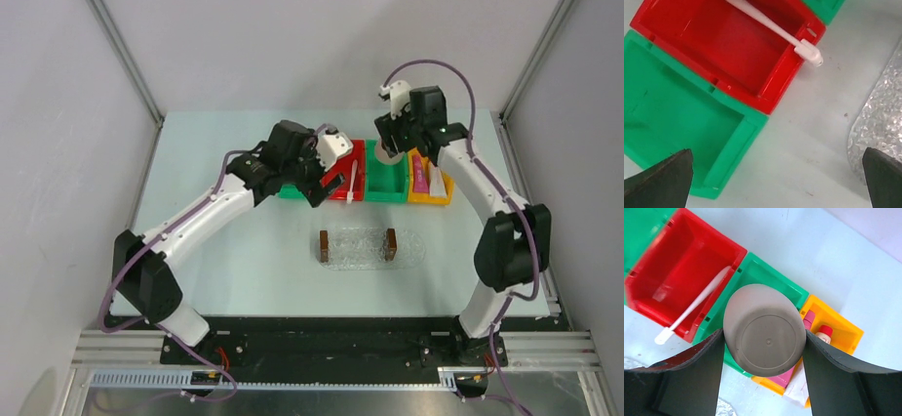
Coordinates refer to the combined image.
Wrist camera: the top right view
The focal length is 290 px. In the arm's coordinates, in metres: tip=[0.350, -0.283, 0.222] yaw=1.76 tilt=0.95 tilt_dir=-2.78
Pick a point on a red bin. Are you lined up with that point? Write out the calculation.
Red bin: at (700, 24)
Spot straight below the gripper: (819, 139)
Offset right in the picture ~ -0.156 m
Offset up in the picture ~ 0.152 m
Picture right, in the arm's axes = (cos(yaw), sin(yaw)) = (cos(1.76), sin(1.76)) = (-0.188, 0.982)
Picture up, in the arm's axes = (-sin(yaw), cos(yaw)) = (-0.982, -0.188)
Move = offset right * picture right + offset up * picture up = -0.156 * (-0.188, 0.982) + 0.152 * (-0.982, -0.188) = (-0.120, -0.182) m
Target = tip + move = (0.350, -0.283) + (-0.120, -0.182) = (0.230, -0.465) m
Distance to move = sqrt((-0.120)**2 + (-0.182)**2) = 0.218 m
Lined up (within 0.02 m)? 0.218 >= 0.02, so no
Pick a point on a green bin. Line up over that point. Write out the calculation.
Green bin: at (651, 106)
Spot straight below the gripper: (819, 139)
Offset right in the picture ~ -0.231 m
Offset up in the picture ~ 0.044 m
Picture right, in the arm's axes = (cos(yaw), sin(yaw)) = (cos(1.76), sin(1.76)) = (-0.188, 0.982)
Picture up, in the arm's axes = (-sin(yaw), cos(yaw)) = (-0.982, -0.188)
Move = offset right * picture right + offset up * picture up = -0.231 * (-0.188, 0.982) + 0.044 * (-0.982, -0.188) = (0.000, -0.235) m
Target = tip + move = (0.350, -0.283) + (0.000, -0.235) = (0.350, -0.518) m
Distance to move = sqrt(0.000**2 + (-0.235)**2) = 0.235 m
Lined up to begin with (within 0.02 m)? 0.235 >= 0.02, so no
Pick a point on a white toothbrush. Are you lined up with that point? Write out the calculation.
White toothbrush: at (767, 20)
Spot straight below the gripper: (819, 139)
Offset right in the picture ~ -0.052 m
Offset up in the picture ~ 0.135 m
Picture right, in the arm's axes = (cos(yaw), sin(yaw)) = (cos(1.76), sin(1.76)) = (-0.188, 0.982)
Picture up, in the arm's axes = (-sin(yaw), cos(yaw)) = (-0.982, -0.188)
Move = offset right * picture right + offset up * picture up = -0.052 * (-0.188, 0.982) + 0.135 * (-0.982, -0.188) = (-0.123, -0.076) m
Target = tip + move = (0.350, -0.283) + (-0.123, -0.076) = (0.227, -0.359) m
Distance to move = sqrt((-0.123)**2 + (-0.076)**2) = 0.145 m
Lined up (within 0.02 m)? 0.145 >= 0.02, so no
